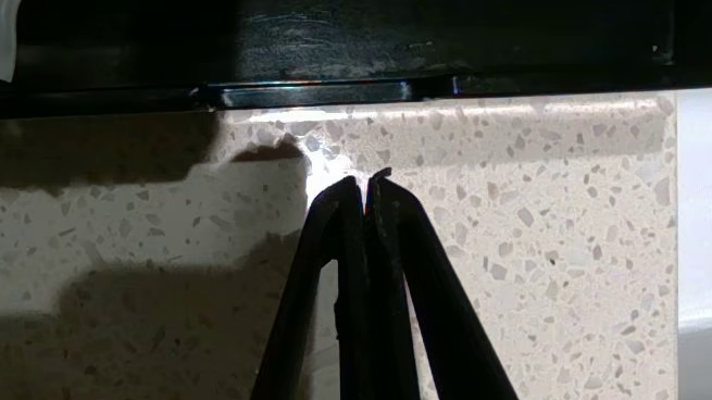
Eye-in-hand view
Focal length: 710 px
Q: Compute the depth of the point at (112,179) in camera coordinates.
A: That's 0.176 m.
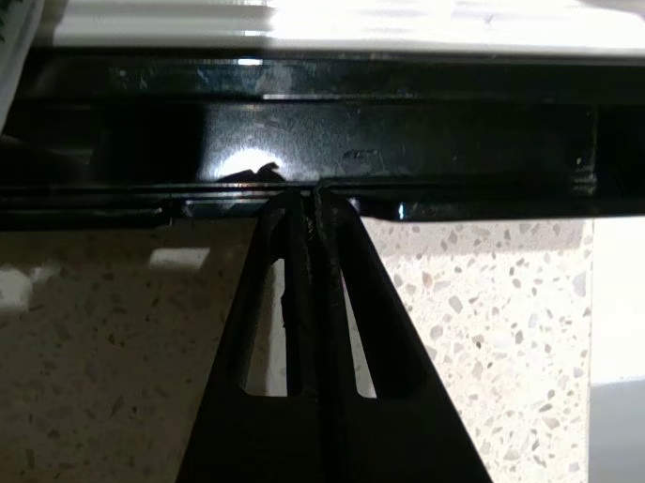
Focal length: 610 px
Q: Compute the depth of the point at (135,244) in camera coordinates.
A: That's 0.166 m.
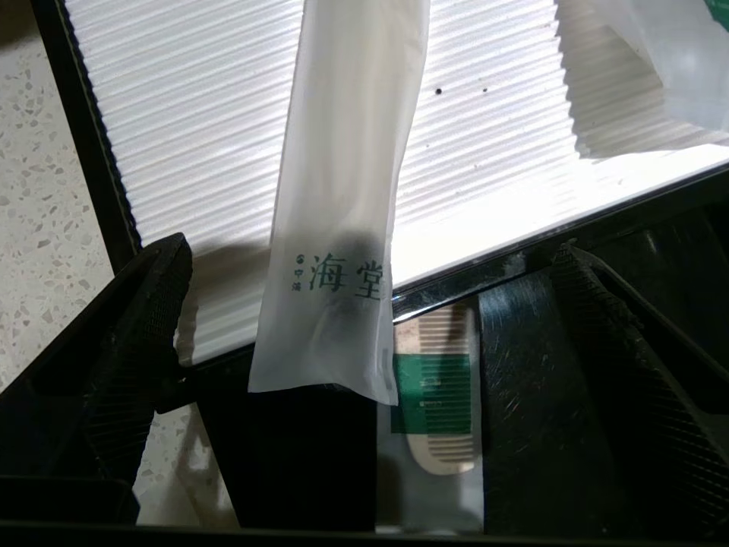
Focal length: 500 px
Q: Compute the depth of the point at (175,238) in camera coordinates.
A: That's 0.116 m.
